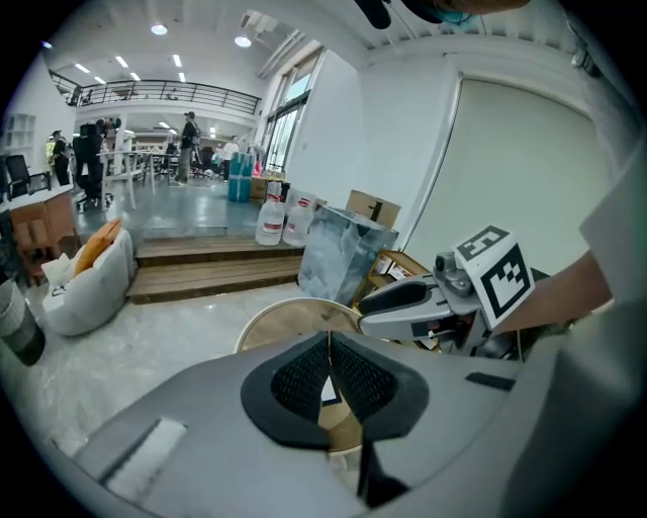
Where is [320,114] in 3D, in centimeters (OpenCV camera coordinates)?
(-4.5, -212.9, 181.6)

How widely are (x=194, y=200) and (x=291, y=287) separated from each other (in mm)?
2209

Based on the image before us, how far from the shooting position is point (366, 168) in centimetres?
138.6

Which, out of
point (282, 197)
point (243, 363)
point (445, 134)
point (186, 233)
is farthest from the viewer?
point (282, 197)

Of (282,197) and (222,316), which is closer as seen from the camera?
(222,316)

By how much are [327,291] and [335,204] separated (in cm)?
108.1

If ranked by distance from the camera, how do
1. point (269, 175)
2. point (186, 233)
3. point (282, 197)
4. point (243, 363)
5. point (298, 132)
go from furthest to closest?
point (269, 175)
point (298, 132)
point (282, 197)
point (186, 233)
point (243, 363)

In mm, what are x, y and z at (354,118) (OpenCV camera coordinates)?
(353, -1600, 1409)

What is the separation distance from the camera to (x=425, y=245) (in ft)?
4.088

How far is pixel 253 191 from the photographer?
9.037 ft

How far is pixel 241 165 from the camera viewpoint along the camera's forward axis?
2.216 meters

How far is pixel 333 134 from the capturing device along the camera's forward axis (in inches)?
66.21

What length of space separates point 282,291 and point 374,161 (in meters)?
1.511

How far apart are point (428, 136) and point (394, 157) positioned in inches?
13.42

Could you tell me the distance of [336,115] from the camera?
1.605 meters

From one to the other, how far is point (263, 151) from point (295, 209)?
3.925m

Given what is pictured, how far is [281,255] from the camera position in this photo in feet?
5.394

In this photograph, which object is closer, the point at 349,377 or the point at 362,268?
the point at 349,377

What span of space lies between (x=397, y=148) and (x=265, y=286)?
171.6cm

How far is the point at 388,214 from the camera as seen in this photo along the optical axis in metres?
1.229

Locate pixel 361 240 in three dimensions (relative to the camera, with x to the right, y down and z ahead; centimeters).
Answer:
(22.2, -9.4, 89.1)

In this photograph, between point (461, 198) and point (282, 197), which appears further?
point (282, 197)

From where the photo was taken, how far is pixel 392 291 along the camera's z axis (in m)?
0.197
